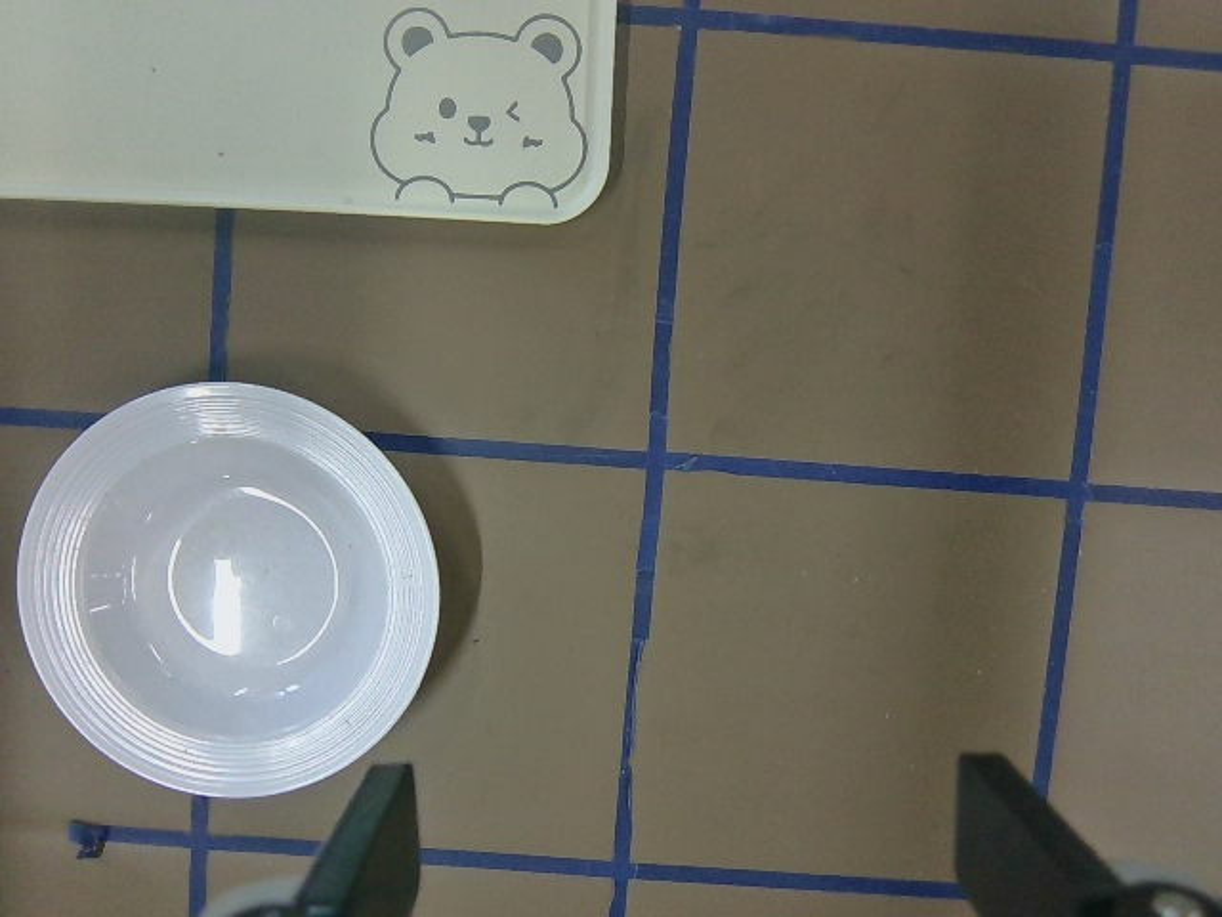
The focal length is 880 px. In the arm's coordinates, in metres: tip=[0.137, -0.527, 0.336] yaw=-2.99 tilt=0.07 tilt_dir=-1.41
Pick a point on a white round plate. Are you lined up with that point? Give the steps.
White round plate: at (226, 564)
Spot straight below the gripper: (640, 547)
Error right in the image ~ -0.232 m
Error up in the image ~ -0.005 m
Image right, in the arm's axes = (cos(yaw), sin(yaw)) = (cos(-2.99), sin(-2.99)) = (-0.989, -0.151)
Image up, in the arm's axes = (-sin(yaw), cos(yaw)) = (0.151, -0.989)
Move = error right * image right + error up * image up = -0.232 * (-0.989, -0.151) + (-0.005) * (0.151, -0.989) = (0.229, 0.040) m
Goal = tip + move = (0.137, -0.527) + (0.229, 0.040) = (0.366, -0.487) m
Distance to move = sqrt(0.229**2 + 0.040**2) = 0.232 m
Lined up (within 0.02 m)? 0.232 >= 0.02, so no
